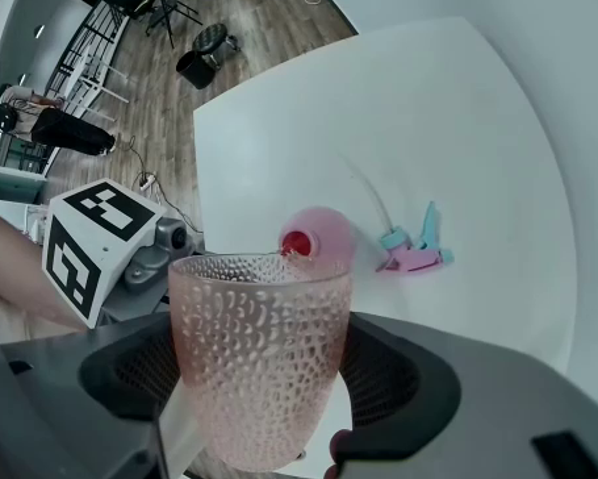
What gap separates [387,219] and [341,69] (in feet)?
0.832

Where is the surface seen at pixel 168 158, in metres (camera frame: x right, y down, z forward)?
(-1.076, -0.669, 1.355)

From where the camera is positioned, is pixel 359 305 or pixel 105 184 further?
pixel 359 305

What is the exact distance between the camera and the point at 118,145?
1583mm

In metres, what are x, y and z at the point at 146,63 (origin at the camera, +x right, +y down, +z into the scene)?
(-1.909, -2.291, 1.526)

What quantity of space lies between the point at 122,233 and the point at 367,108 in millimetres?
330

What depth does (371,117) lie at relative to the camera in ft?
0.847

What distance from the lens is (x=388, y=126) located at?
0.829ft

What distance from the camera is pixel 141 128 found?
1.477m

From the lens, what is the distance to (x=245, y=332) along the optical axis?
0.190ft

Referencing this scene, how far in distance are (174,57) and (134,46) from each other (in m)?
1.722

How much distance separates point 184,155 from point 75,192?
5.148ft

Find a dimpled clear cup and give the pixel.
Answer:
(259,363)

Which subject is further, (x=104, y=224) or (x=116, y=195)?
(x=116, y=195)

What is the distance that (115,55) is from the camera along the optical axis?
1.852m

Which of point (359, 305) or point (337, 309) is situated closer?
point (337, 309)

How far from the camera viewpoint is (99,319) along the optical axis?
0.265ft

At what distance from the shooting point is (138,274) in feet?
0.328
